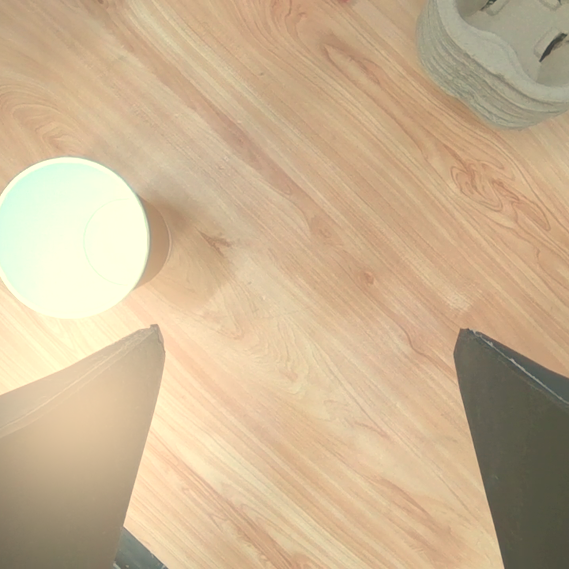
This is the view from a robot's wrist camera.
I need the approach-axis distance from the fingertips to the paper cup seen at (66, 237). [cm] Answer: around 16.1 centimetres
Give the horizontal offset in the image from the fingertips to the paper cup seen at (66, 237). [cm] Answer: 16.6 centimetres left
